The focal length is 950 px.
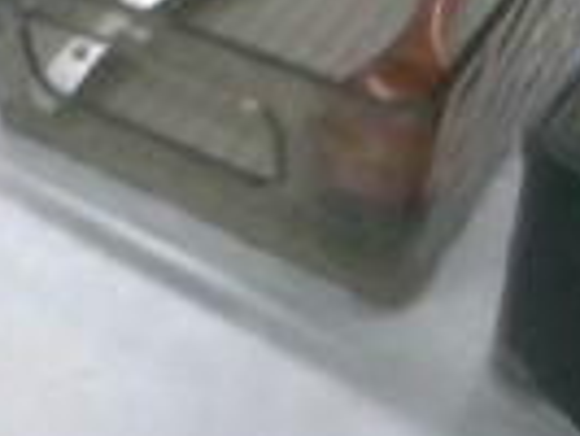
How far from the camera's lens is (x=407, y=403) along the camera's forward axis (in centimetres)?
24.5

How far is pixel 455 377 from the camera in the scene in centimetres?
25.0

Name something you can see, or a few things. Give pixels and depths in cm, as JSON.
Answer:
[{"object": "brown spoon", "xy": [438, 19], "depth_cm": 31.4}]

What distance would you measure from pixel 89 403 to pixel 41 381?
0.050 feet

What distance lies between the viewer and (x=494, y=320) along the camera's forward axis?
0.26m

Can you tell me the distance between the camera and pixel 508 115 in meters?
0.27

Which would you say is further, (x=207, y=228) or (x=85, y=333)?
(x=207, y=228)

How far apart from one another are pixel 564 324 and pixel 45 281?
197 millimetres

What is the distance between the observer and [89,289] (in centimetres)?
26.8

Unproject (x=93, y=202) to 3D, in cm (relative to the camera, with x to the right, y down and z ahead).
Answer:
(-6.0, -0.4, 28.7)

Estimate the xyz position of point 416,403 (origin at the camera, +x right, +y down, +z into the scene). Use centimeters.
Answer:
(2.9, 4.4, 24.5)

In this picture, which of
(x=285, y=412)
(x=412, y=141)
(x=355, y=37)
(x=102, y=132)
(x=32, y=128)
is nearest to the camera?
(x=412, y=141)

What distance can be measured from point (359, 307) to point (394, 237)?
0.101 ft

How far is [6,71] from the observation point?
0.28 meters

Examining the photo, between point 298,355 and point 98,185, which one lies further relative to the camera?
point 98,185

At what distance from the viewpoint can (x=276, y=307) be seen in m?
0.26

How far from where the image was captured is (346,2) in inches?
13.36

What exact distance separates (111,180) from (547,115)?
0.14 metres
